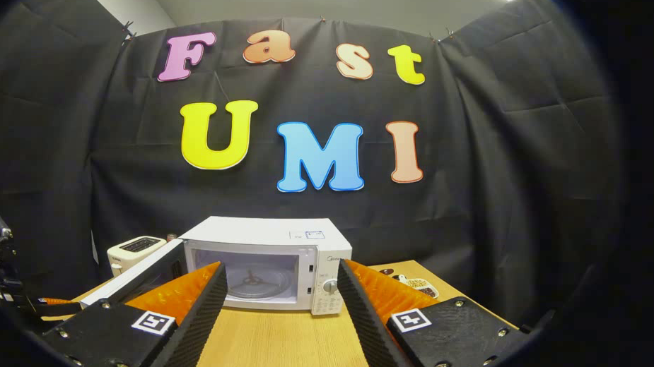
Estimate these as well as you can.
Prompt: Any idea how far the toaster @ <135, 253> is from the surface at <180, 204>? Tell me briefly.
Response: The distance from the toaster @ <135, 253> to the surface at <180, 204> is 13.5 inches.

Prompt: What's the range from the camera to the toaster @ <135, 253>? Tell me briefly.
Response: In camera coordinates, the toaster @ <135, 253> has a depth of 17.0 inches.

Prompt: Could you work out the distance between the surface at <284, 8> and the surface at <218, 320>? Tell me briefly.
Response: The surface at <284, 8> and the surface at <218, 320> sit about 112.3 inches from each other.

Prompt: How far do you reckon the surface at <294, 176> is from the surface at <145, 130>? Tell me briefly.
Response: The straight-line distance between the surface at <294, 176> and the surface at <145, 130> is 27.2 inches.

